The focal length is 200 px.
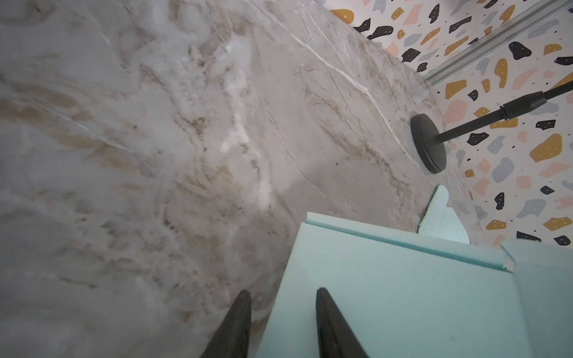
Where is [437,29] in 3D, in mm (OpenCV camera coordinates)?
(339, -327, 443)

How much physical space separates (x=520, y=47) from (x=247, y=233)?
30.70 inches

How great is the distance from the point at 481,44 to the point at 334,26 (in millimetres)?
506

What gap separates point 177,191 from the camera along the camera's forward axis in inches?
4.48

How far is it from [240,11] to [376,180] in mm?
221

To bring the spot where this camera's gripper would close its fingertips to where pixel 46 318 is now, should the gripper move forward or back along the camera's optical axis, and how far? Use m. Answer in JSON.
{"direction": "back", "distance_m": 0.018}

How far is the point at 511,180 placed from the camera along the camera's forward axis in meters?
0.523

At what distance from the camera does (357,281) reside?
0.101 metres

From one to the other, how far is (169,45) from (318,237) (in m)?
0.151

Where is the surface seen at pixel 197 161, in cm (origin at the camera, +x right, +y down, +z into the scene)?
(-5.3, -1.5, 12.5)

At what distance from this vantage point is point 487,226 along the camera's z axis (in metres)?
0.563

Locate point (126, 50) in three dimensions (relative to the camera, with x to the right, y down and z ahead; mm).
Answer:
(-90, -74, 116)

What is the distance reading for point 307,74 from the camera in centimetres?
22.0

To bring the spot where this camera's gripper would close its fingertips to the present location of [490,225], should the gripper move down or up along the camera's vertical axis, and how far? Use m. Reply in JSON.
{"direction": "down", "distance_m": 0.046}

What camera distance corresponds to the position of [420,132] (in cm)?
36.6

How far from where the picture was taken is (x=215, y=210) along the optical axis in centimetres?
12.4

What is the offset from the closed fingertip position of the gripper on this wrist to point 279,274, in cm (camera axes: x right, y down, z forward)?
(-0.2, 0.5, 4.5)

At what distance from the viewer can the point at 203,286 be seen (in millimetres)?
110

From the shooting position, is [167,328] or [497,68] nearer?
[167,328]

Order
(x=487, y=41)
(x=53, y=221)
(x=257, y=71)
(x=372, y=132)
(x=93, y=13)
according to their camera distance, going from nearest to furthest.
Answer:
(x=53, y=221) < (x=93, y=13) < (x=257, y=71) < (x=372, y=132) < (x=487, y=41)

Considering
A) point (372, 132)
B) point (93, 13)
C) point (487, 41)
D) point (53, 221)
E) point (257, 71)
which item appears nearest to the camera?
point (53, 221)

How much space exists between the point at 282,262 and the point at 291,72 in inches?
6.71

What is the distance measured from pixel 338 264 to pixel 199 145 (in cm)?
10.7

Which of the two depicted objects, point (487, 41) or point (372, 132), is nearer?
point (372, 132)

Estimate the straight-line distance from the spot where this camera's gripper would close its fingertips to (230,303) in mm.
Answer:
38

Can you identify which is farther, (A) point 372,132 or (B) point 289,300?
(A) point 372,132

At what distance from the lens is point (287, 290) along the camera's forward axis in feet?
0.347
